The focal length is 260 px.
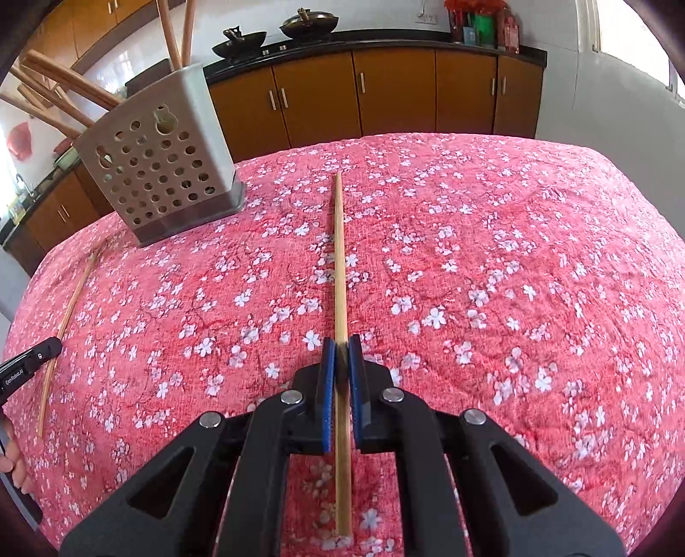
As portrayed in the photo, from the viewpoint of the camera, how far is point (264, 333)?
142 mm

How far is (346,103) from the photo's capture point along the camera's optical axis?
1.10 metres

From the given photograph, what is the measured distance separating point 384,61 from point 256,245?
1.28m

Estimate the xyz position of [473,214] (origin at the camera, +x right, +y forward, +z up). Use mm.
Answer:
(104, 187, 50)

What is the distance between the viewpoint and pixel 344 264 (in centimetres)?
16.6

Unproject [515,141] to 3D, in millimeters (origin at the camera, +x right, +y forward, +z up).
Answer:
(256, 289, 201)

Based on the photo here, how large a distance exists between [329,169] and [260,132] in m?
1.19

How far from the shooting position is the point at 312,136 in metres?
1.23

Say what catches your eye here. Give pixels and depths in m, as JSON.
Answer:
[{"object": "table", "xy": [513, 278], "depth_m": 0.142}]

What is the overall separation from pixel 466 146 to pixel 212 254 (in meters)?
0.30

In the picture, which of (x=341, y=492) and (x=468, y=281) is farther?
(x=468, y=281)

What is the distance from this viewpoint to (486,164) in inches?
9.48

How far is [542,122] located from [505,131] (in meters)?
0.30

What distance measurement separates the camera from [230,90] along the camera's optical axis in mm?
960

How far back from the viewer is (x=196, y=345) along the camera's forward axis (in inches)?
5.49

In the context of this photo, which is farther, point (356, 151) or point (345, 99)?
point (345, 99)

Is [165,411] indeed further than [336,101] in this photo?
No

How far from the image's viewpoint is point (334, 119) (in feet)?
3.84
